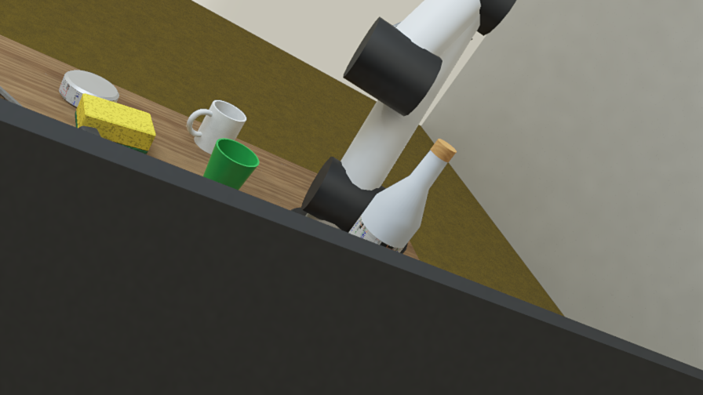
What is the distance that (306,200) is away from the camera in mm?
856

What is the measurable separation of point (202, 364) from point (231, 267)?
8.7 cm

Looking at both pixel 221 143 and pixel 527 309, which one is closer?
pixel 527 309

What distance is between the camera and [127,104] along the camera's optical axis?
93.8 centimetres

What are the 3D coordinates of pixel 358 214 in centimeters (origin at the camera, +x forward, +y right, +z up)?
(82.1, 1.1, -2.7)

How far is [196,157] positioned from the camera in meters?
0.923

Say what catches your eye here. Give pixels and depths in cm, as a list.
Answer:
- can (87, 85): 83.7 cm
- mug (216, 125): 93.9 cm
- sponge (116, 122): 78.7 cm
- cup (229, 168): 78.4 cm

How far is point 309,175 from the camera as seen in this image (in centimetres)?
114.2

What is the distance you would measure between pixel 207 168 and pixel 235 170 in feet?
0.172

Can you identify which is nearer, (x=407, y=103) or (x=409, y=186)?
(x=409, y=186)

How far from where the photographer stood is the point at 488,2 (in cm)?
78.5

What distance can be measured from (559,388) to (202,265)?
356 mm

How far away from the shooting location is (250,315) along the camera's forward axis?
13.43 inches

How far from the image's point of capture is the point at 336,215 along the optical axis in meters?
0.823

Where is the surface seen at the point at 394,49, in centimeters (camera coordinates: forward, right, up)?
(72.5, 6.0, 20.7)

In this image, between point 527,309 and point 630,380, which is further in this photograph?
point 630,380

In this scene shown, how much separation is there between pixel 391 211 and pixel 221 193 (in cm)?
42.0

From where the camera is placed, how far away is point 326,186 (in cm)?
80.5
